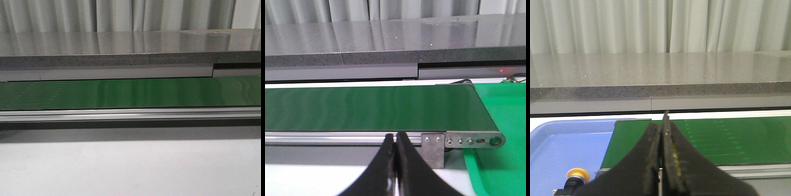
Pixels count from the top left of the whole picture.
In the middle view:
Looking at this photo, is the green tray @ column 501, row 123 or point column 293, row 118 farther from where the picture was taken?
Of the green tray @ column 501, row 123 and point column 293, row 118, the more distant from the viewpoint is the green tray @ column 501, row 123.
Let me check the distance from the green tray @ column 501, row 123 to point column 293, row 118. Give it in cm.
A straight line from the green tray @ column 501, row 123 to point column 293, row 118 would be 38.3 cm long.
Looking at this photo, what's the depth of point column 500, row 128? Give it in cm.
Point column 500, row 128 lies at roughly 38.0 cm from the camera.
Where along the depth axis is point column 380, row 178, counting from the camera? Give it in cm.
The range from the camera to point column 380, row 178 is 7.1 cm.
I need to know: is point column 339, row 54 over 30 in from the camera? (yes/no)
No.
